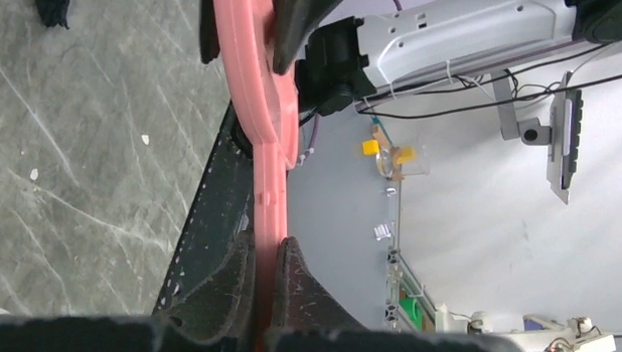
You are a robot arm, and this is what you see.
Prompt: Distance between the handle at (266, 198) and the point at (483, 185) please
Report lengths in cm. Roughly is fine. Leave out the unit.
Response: 129

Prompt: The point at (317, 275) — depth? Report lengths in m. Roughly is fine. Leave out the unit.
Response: 0.60

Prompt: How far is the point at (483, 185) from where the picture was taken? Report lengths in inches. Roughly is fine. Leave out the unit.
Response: 52

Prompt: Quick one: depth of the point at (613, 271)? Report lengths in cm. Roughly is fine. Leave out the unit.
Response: 153

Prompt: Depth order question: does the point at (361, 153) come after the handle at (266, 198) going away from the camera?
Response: Yes

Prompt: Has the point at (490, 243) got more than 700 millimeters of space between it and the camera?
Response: Yes

